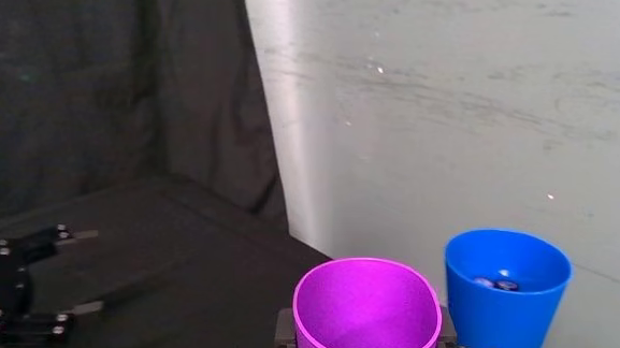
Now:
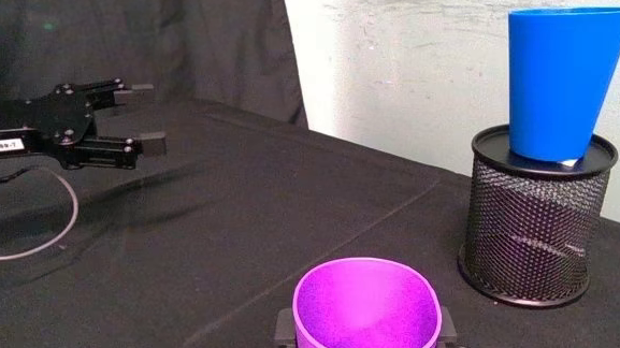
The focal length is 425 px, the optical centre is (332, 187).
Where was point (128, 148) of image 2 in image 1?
[59, 329]
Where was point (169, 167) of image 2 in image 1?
[126, 279]
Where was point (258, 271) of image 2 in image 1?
out of view
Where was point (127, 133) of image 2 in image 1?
[90, 223]
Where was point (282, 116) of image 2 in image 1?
[256, 188]
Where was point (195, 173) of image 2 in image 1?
[152, 291]
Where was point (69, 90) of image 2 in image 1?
[4, 249]
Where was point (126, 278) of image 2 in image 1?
out of view
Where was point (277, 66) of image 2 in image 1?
[253, 137]
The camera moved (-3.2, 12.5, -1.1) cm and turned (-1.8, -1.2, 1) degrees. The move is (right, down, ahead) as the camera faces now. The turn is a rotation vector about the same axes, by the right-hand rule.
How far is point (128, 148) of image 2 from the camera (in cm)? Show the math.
In image 1: (59, 329)
Lens distortion: small
With the camera's turn undone = (59, 329) rotated by (1.8, 1.2, -1) degrees = (76, 317)
Shift in y = 317 - 148 = 169 px
Pixels from centre = 317 - 187 = 130 px
Depth = (focal length × move down - pixels from centre × move ahead) / shift = (425 × 12.5 - 130 × (-1.1)) / 169 = (5312.5 - (-143)) / 169 = 5455.5 / 169 = 32.3 cm
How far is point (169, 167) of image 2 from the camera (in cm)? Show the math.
In image 1: (126, 279)
Lens distortion: small
With the camera's turn undone = (126, 279) rotated by (1.8, 1.2, -1) degrees = (140, 268)
Shift in y = 268 - 167 = 101 px
Pixels from centre = 268 - 187 = 81 px
Depth = (focal length × move down - pixels from centre × move ahead) / shift = (425 × 12.5 - 81 × (-1.1)) / 101 = (5312.5 - (-89.1)) / 101 = 5401.6 / 101 = 53.5 cm
